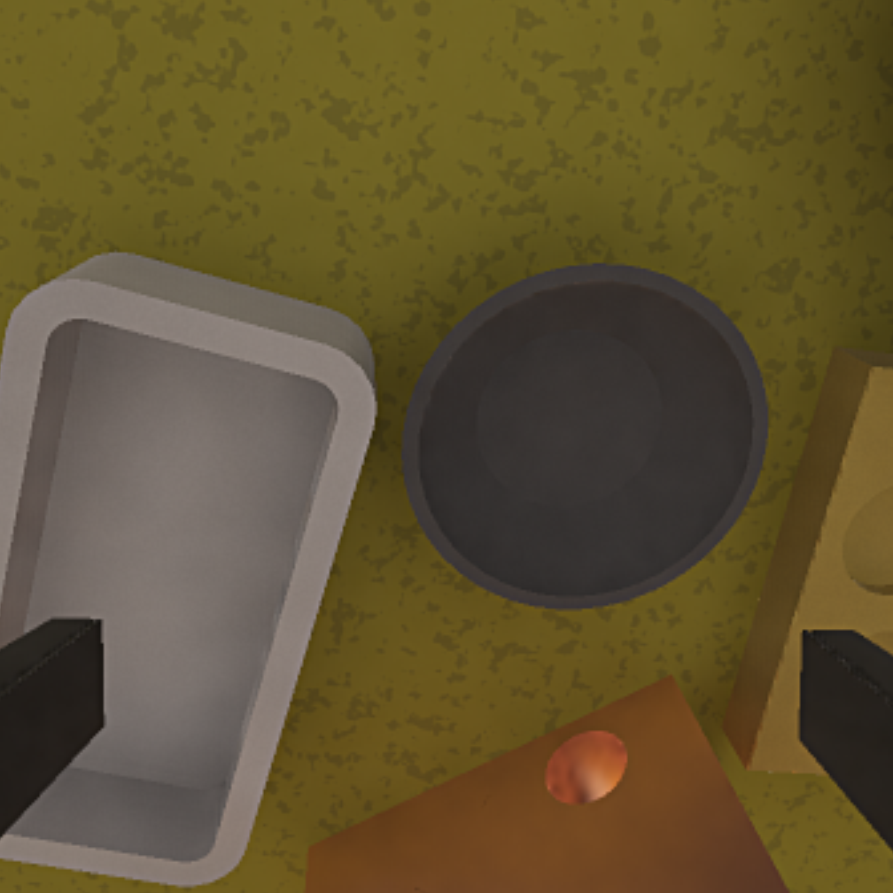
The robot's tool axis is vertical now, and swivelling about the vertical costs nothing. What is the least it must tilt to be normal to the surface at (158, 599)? 0 degrees.
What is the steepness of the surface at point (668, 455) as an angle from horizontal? 38 degrees.
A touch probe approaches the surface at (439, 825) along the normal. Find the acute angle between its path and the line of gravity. 90 degrees.
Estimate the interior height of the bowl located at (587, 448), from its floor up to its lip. 1.7cm.
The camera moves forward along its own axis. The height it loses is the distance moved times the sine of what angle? 67 degrees.
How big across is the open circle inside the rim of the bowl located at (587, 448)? 7.4cm.
